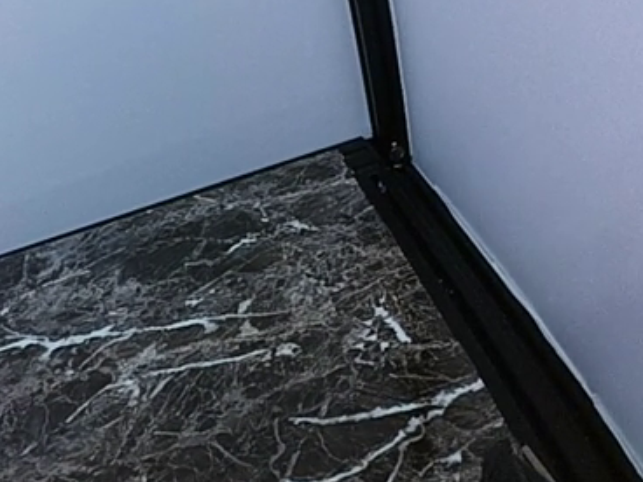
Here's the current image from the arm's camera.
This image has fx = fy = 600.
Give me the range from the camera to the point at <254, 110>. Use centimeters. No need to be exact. 56
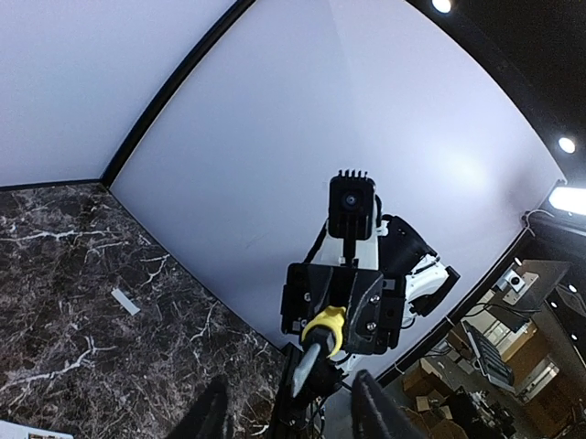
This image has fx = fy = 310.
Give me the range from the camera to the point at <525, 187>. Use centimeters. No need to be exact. 69
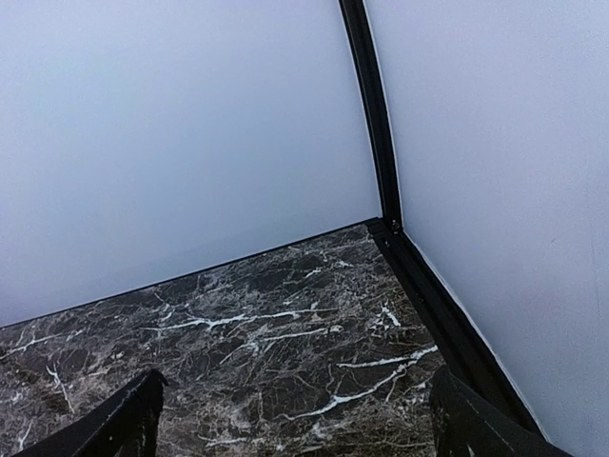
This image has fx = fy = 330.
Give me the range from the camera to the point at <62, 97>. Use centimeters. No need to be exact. 43
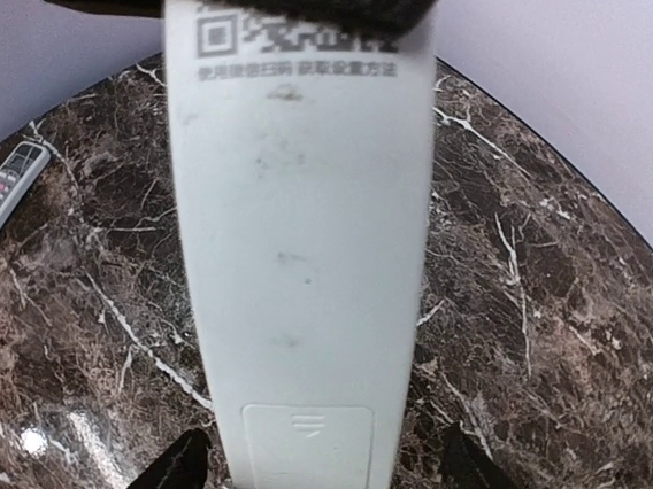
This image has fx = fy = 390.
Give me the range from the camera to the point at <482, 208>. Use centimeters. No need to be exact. 39
